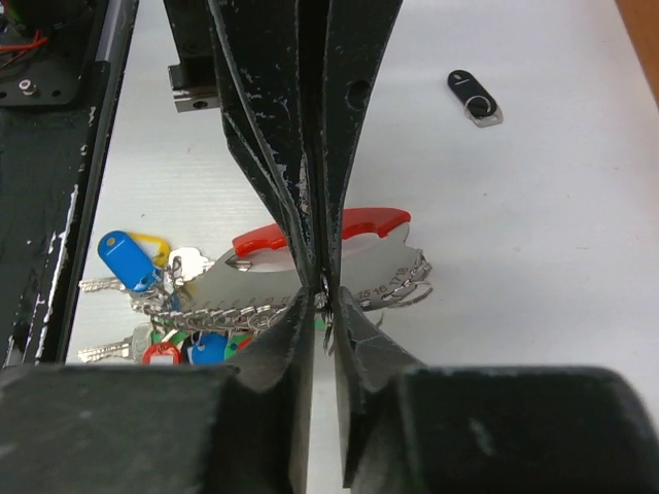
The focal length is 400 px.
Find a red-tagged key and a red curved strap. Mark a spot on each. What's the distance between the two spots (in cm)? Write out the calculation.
Red-tagged key: pixel (161, 354), depth ≈ 22.9 cm
Red curved strap: pixel (254, 239), depth ≈ 24.5 cm
Difference in the image plane ≈ 8.4 cm
Depth difference = 24.5 - 22.9 = 1.6 cm
Straight-line distance = sqrt(difference in the image plane^2 + depth difference^2) = sqrt(8.4^2 + 1.6^2) = 8.6 cm
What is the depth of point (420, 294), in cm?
24.8
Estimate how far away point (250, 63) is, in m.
0.104
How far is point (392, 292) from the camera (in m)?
0.156
